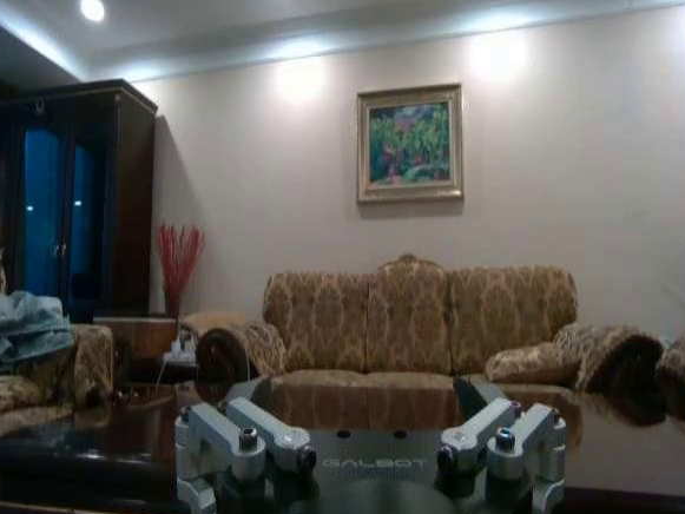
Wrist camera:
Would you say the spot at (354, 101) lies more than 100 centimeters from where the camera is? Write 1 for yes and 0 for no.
1
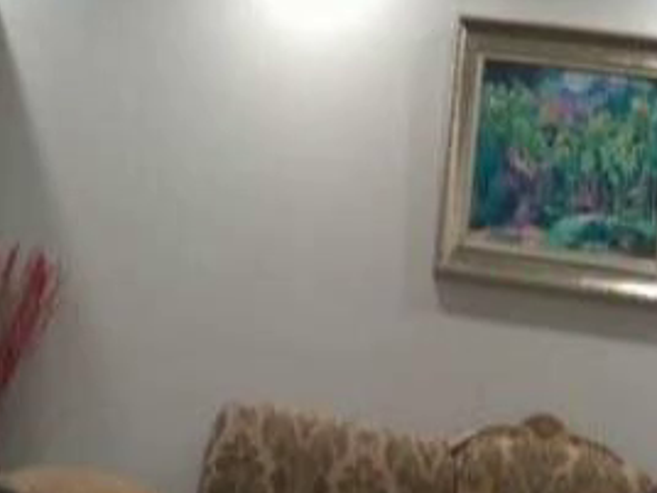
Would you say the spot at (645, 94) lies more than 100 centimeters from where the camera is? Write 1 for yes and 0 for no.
1
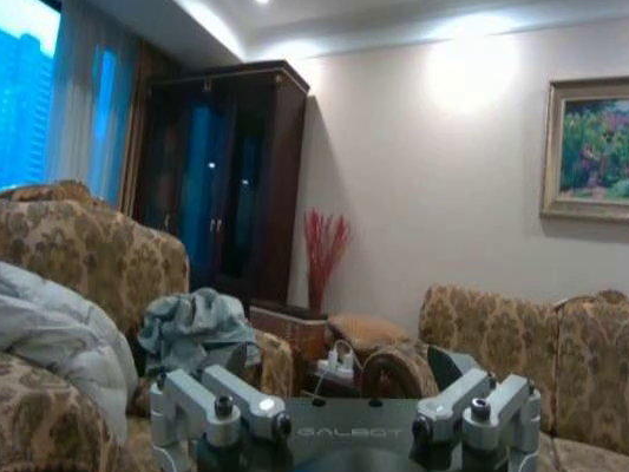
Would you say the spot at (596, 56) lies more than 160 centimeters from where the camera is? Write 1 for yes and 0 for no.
1
